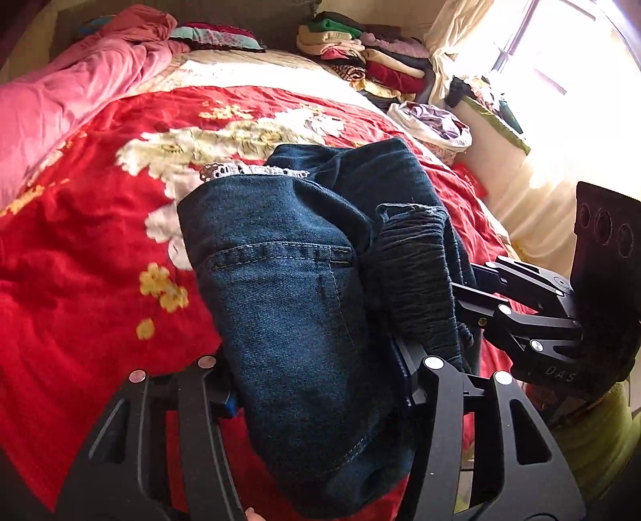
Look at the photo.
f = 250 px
* **closer to camera (the surface at column 362, row 104 vs the surface at column 432, row 103):** surface at column 362, row 104
* **closer to camera (the surface at column 236, row 324 vs the surface at column 288, row 78):** surface at column 236, row 324
* **closer to camera (the surface at column 252, row 287 vs the surface at column 506, row 153):** surface at column 252, row 287
* **depth of the surface at column 263, row 118 (inches):** 16
* **the surface at column 263, row 118 to the surface at column 506, row 153 dist (inches):** 64
